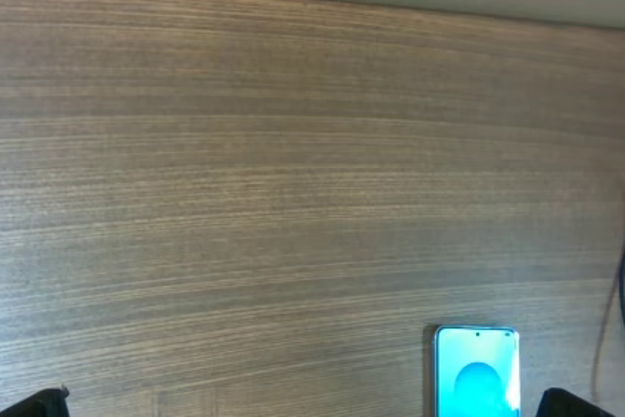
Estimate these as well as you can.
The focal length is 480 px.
(1) do i go right to grab the phone? Return a boolean.
Solution: True
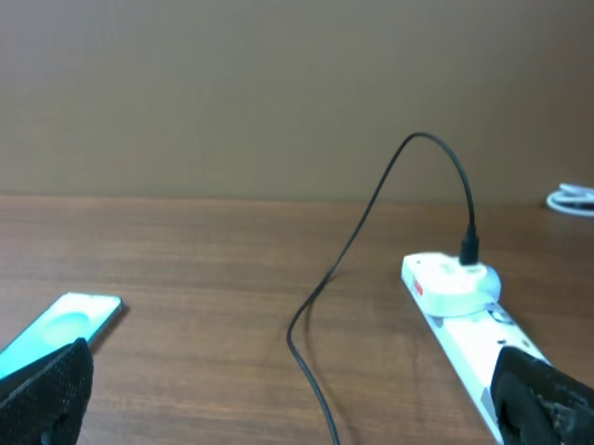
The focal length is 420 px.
(2) do i go right to grab the phone? Return a boolean.
Solution: False
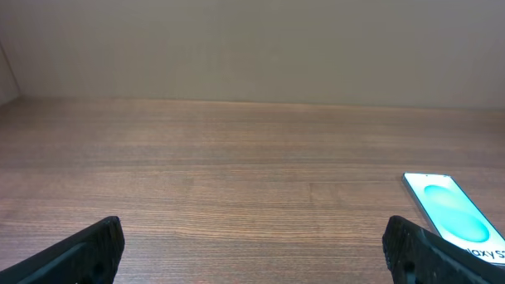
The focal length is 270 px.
(3) do i go right to grab the phone? Return a boolean.
Solution: True
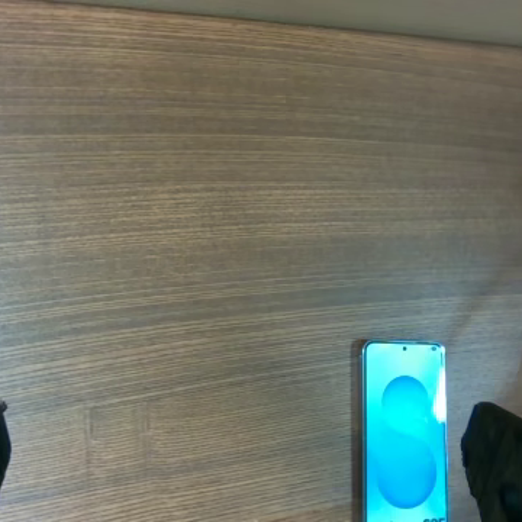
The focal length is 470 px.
(4) do i go right to grab the phone? Return a boolean.
Solution: True
